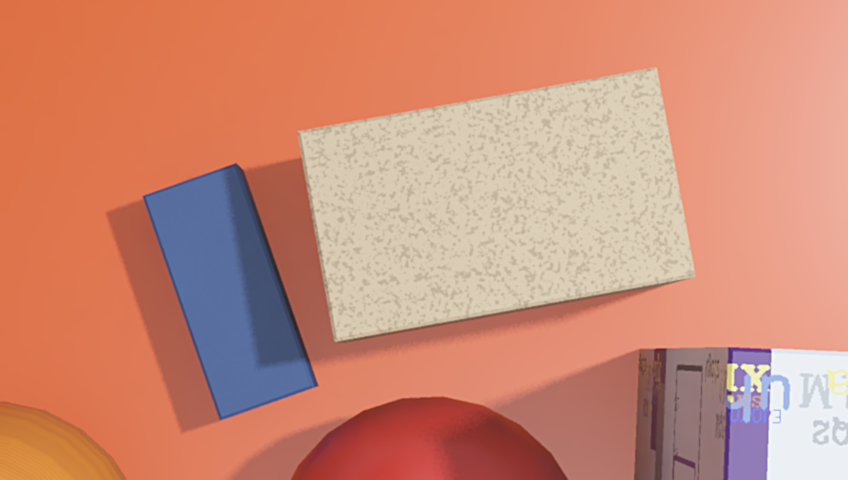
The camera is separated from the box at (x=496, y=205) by 19.1 in.
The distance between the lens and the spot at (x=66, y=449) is 19.3 in.
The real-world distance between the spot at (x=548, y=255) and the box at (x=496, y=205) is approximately 0.7 in.
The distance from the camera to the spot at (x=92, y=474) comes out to 19.3 in.
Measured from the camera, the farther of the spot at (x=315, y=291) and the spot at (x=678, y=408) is the spot at (x=315, y=291).
